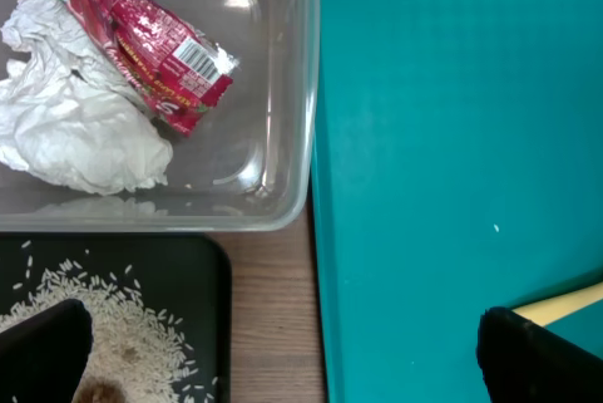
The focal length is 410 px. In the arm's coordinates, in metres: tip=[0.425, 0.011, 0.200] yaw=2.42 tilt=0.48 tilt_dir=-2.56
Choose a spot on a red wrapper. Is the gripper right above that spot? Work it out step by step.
Red wrapper: pixel (134, 38)
Going straight down, the gripper lands at: (246, 227)
Error right in the picture: about -0.070 m
Error up in the picture: about 0.119 m
Picture right, in the arm's axes = (cos(yaw), sin(yaw)) = (cos(2.42), sin(2.42)) = (-0.751, 0.661)
Picture up, in the arm's axes = (-sin(yaw), cos(yaw)) = (-0.661, -0.751)
Move = error right * picture right + error up * picture up = -0.070 * (-0.751, 0.661) + 0.119 * (-0.661, -0.751) = (-0.026, -0.136) m
Goal = tip + move = (0.425, 0.011) + (-0.026, -0.136) = (0.399, -0.125) m
Distance to move = sqrt((-0.026)^2 + (-0.136)^2) = 0.138 m
Lined up (within 0.02 m)? 0.138 >= 0.02, so no
